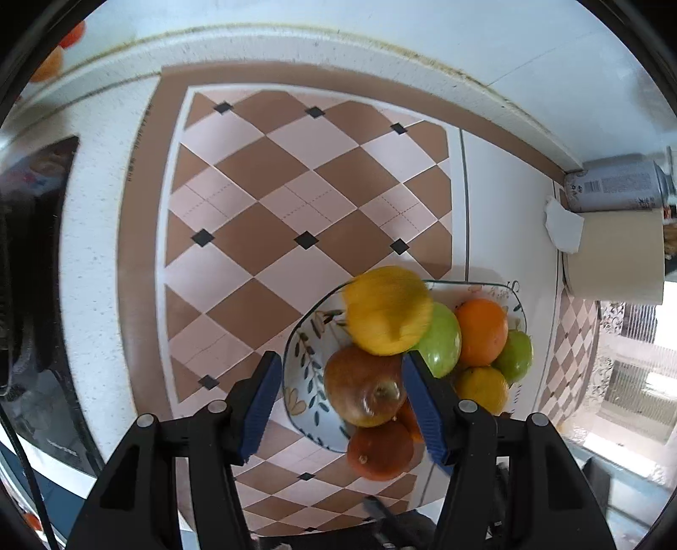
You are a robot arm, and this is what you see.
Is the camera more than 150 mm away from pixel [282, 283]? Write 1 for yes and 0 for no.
1
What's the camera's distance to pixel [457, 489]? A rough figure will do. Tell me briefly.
42 mm or so.
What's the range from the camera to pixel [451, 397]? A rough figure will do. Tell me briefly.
It's about 78 mm away.
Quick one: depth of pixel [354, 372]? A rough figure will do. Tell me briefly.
It's roughly 163 mm from the lens.
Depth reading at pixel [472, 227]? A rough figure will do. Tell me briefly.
Approximately 248 mm.
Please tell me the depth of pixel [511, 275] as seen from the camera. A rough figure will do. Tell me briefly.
The depth is 273 mm.
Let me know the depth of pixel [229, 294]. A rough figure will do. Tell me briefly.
Its depth is about 190 mm.
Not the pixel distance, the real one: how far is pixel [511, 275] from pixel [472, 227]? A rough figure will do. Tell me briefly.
They're about 90 mm apart.
